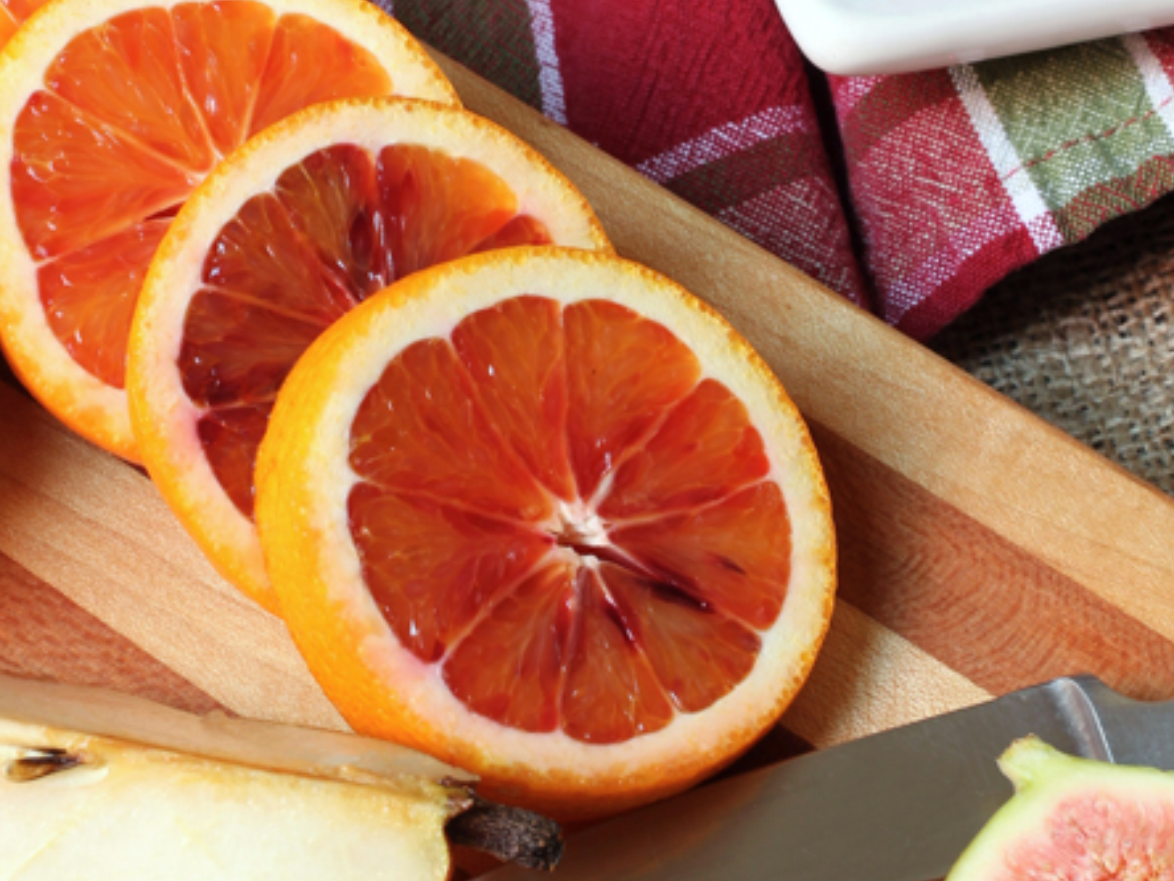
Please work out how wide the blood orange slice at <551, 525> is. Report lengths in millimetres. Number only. 71
